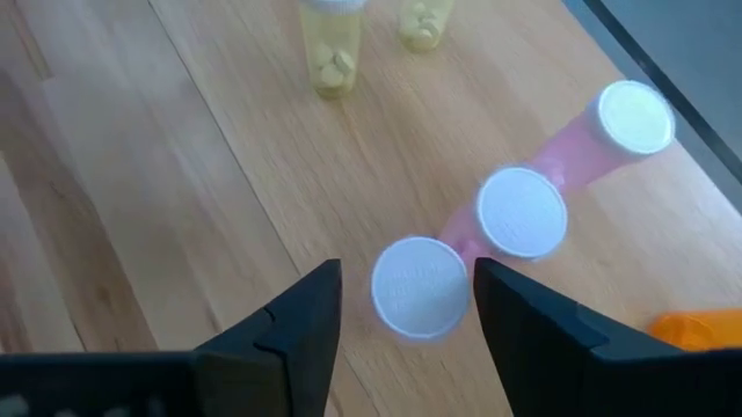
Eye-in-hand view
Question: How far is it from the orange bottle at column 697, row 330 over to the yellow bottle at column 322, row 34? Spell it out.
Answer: Nineteen centimetres

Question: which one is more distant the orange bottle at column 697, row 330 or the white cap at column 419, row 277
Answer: The orange bottle

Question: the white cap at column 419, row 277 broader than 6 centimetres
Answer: No

